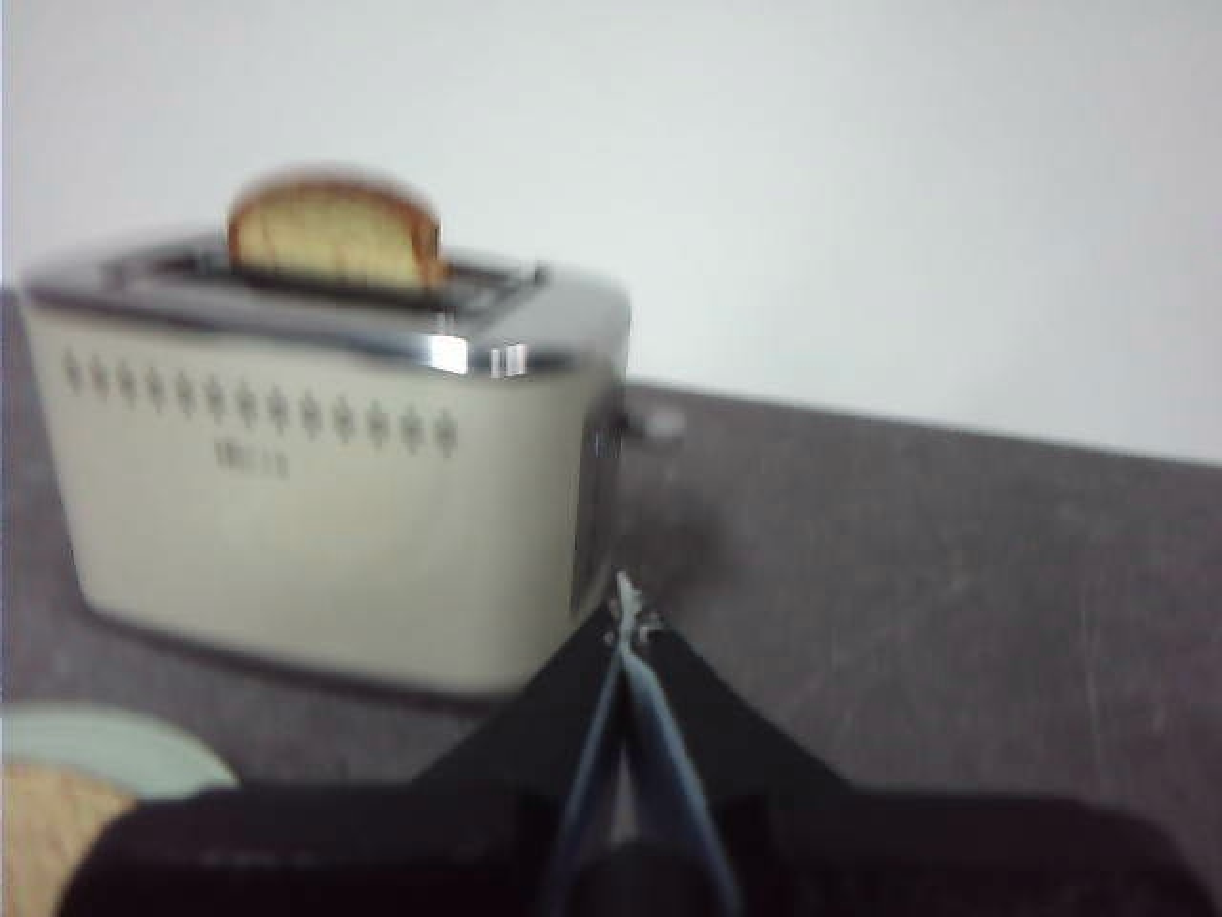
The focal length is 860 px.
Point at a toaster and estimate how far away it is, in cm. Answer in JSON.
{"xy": [354, 482], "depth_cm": 33.7}
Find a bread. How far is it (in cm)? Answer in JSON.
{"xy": [312, 228], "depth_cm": 35.3}
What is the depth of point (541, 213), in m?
0.764
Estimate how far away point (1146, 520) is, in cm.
63.8
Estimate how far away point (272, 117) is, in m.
0.772
